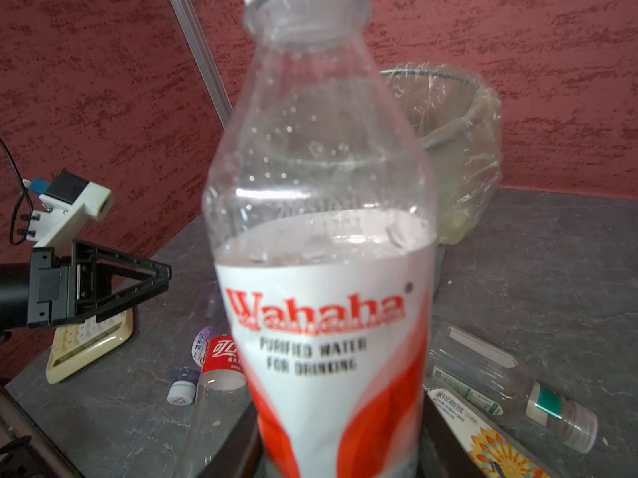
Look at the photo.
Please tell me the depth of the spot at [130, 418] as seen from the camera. About 41.3 cm.
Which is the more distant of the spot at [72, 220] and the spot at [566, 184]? The spot at [566, 184].
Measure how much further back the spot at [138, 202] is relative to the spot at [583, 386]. About 39.1 cm.
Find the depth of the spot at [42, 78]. About 51.7 cm.
